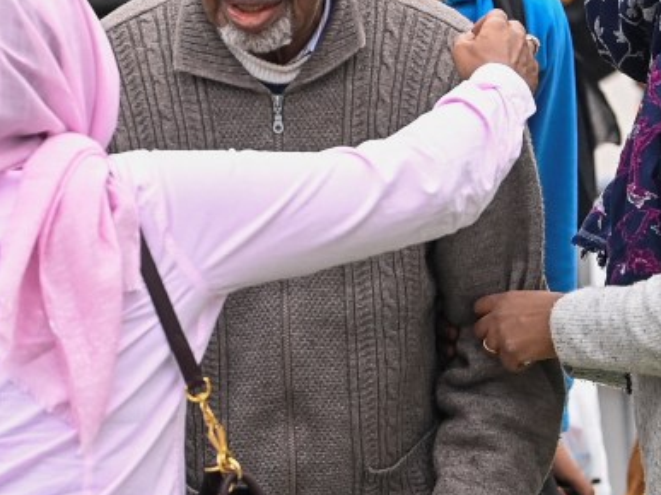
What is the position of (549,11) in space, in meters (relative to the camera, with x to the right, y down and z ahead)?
(0.39, -0.42, 8.08)

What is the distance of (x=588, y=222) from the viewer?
19.7ft

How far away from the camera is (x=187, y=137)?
5.79 m

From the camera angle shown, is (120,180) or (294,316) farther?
(294,316)

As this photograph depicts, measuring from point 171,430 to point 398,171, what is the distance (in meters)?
0.40

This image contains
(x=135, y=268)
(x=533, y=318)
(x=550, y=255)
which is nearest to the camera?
(x=135, y=268)

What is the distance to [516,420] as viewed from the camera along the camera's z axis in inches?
234

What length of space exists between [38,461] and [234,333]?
3.78ft

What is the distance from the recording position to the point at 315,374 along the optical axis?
18.8ft

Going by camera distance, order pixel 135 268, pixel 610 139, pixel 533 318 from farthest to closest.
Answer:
pixel 610 139 → pixel 533 318 → pixel 135 268

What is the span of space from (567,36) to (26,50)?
3.37m

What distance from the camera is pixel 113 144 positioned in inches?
229

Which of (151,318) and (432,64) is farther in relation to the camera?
(432,64)

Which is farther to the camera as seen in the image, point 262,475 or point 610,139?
point 610,139

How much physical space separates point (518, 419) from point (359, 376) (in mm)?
275

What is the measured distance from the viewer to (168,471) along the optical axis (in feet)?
15.6

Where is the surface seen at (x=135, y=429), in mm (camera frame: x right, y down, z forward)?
(-199, 185, 4676)

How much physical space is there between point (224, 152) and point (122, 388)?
0.32 meters

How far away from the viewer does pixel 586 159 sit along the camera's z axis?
1035 centimetres

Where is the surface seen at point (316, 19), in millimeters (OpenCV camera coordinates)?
(-17, -291, 5845)

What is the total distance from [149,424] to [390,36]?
133 centimetres

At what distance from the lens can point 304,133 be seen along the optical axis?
19.0 ft

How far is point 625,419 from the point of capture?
11173mm
